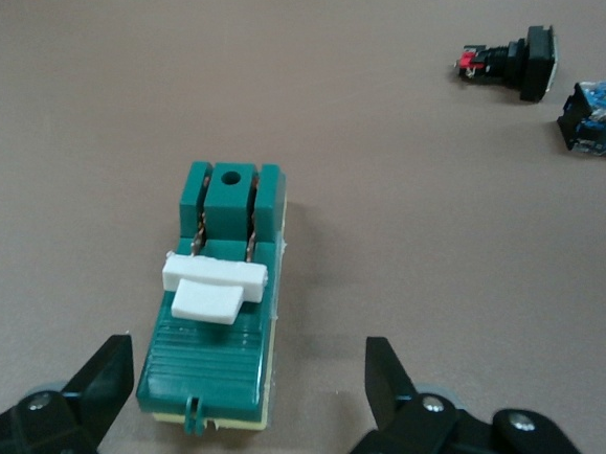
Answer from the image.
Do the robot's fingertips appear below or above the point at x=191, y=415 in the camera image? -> Above.
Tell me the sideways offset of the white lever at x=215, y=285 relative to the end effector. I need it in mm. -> 11 mm left.
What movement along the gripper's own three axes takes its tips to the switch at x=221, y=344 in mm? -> 9 mm left / 14 mm up / 17 mm back.
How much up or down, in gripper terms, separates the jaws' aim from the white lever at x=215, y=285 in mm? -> 35 mm up.
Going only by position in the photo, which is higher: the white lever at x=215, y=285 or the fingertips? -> The white lever at x=215, y=285.
